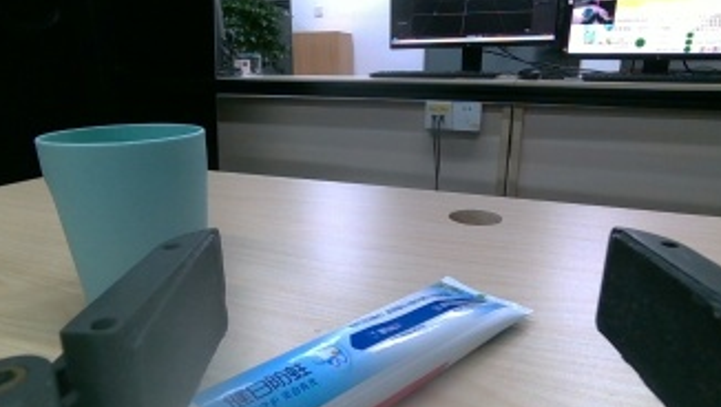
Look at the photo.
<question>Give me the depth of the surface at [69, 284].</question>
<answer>0.32 metres</answer>
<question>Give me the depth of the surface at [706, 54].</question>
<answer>1.43 metres</answer>
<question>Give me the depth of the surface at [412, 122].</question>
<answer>1.52 metres</answer>
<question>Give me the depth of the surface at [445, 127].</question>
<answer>1.48 metres</answer>
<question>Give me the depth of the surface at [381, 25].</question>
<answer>2.44 metres</answer>
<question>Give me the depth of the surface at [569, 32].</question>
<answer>1.60 metres</answer>
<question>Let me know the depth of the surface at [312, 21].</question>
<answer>2.56 metres</answer>
